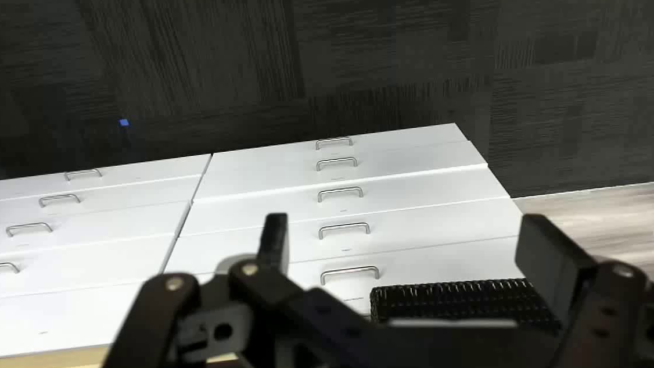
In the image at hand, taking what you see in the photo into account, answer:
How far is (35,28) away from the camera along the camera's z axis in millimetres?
1218

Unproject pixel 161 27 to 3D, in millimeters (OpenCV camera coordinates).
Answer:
(-480, -454, 1233)

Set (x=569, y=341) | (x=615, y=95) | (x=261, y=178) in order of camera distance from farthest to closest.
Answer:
(x=615, y=95) > (x=261, y=178) > (x=569, y=341)

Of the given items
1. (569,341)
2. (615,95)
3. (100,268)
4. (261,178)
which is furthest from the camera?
(615,95)

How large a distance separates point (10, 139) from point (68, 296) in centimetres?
85.1

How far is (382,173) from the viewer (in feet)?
3.746

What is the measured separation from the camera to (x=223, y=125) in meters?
1.403

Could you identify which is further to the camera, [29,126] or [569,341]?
[29,126]

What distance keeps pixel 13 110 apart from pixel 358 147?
1.094m

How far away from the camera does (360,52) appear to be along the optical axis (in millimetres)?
1300

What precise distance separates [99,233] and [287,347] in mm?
1074

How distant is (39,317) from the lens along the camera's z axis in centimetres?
79.1

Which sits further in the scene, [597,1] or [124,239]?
[597,1]

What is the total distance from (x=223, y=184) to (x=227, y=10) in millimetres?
497

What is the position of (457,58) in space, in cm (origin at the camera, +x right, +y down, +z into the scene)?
(40.6, -39.0, 132.8)

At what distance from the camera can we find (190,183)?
1.199 metres

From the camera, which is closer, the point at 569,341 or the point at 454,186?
the point at 569,341

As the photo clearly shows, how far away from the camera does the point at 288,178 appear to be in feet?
3.849

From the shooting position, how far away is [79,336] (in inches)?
29.08

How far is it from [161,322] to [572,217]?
184.3 centimetres

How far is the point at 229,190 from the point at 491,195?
662 millimetres

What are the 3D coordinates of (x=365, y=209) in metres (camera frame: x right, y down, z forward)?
(0.090, 0.060, 1.002)

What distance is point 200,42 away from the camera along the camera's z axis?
126.0cm
